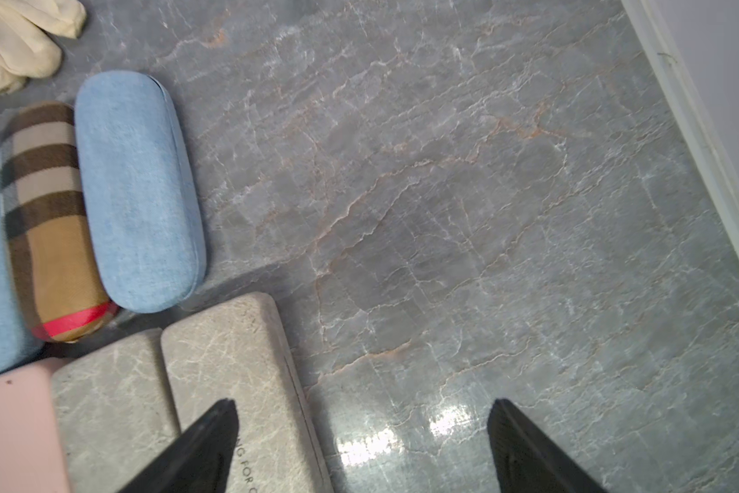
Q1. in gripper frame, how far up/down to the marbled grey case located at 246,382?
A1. Down by 56 millimetres.

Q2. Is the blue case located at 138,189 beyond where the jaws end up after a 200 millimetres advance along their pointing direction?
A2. No.

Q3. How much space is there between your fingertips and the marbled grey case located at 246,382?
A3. 107 millimetres.

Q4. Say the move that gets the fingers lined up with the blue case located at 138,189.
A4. Left by 152 millimetres, up by 32 millimetres.

